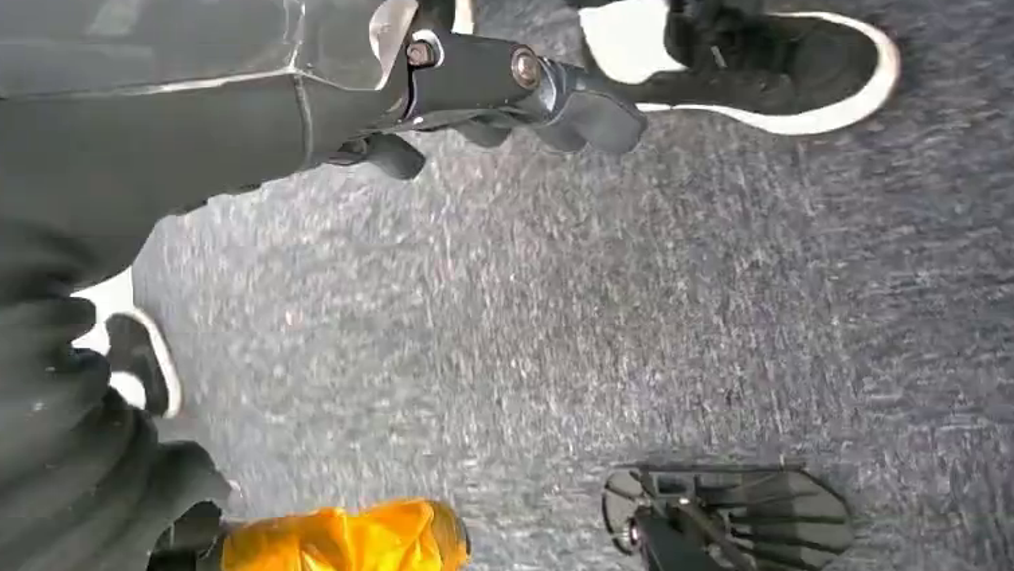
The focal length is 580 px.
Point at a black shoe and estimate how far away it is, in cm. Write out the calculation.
Position in the image: (794, 71)
Opposite edges: (585, 31), (895, 85)
Apparent span = √((895 − 585)² + (85 − 31)²) = 315 px
True span ≈ 26.2 cm
Distance from the camera = focal length × true span ÷ apparent span = 580 × 26.2 ÷ 315 = 48.2 cm
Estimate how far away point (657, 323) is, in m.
0.610
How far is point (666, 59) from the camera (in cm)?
48.6
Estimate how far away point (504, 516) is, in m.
0.718
